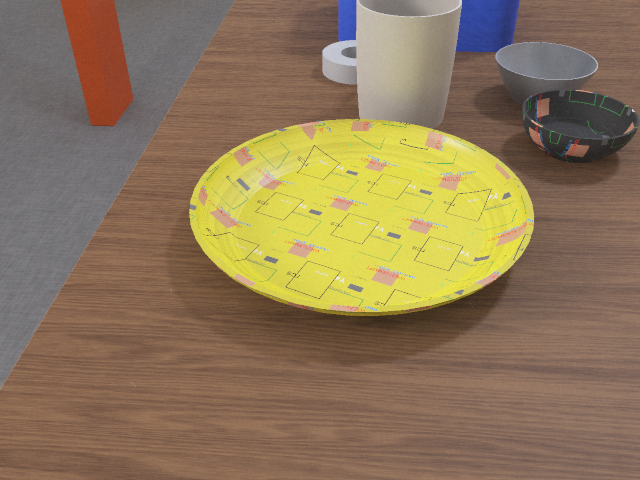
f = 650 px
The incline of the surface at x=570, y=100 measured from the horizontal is 74 degrees.
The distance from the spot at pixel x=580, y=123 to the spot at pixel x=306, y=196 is 9.8 inches.
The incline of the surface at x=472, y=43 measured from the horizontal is 90 degrees.
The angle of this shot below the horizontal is 37 degrees.
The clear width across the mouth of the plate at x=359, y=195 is 8.4 inches.
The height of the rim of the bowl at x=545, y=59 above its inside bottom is 1.3 inches.
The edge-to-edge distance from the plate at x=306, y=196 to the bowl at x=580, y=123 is 2.0 inches.
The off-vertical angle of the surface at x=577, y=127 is 88 degrees.
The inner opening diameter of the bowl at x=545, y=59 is 3.4 inches.
